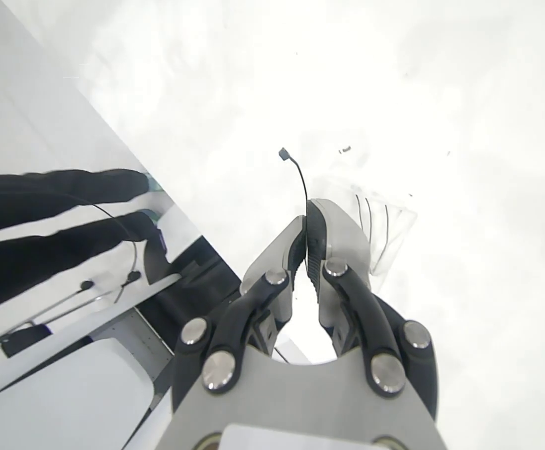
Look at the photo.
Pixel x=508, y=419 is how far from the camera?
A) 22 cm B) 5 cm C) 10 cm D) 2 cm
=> A) 22 cm
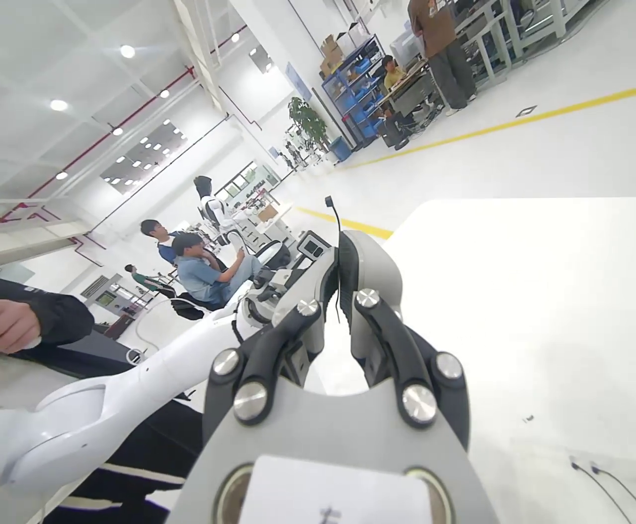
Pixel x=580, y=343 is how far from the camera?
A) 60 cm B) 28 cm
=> B) 28 cm
